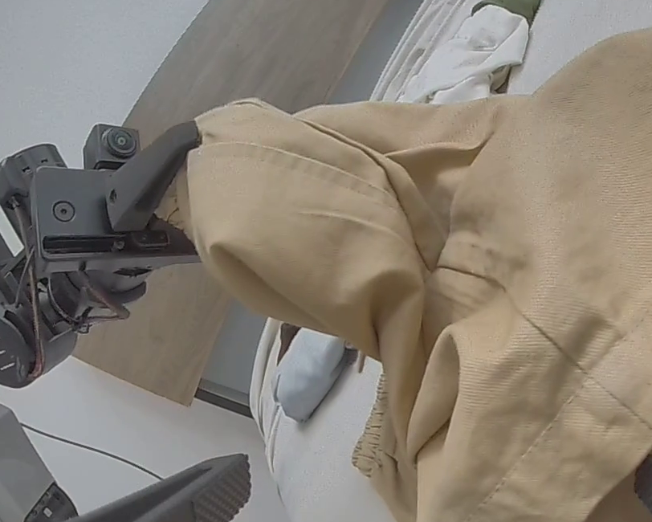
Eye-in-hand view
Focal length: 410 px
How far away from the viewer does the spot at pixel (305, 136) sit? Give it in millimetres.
165 mm, roughly.
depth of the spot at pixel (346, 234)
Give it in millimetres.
It's roughly 145 mm from the lens.
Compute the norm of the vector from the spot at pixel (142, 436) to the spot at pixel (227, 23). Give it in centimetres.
It's about 98.7 cm.
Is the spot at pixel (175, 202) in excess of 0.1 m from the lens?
Yep
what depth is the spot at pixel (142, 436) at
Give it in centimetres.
Estimated at 93.3 cm.
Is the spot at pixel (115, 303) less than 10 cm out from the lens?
Nope
